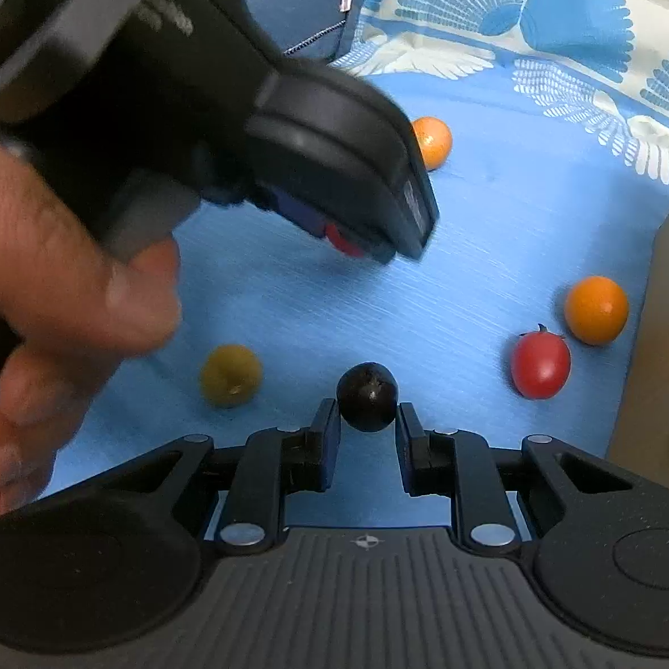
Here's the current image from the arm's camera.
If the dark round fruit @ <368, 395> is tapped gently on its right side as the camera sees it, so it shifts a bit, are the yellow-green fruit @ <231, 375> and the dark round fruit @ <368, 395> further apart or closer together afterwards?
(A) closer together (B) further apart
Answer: (A)
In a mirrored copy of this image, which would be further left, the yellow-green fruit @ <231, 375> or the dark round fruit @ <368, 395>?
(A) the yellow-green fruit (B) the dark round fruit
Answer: (B)
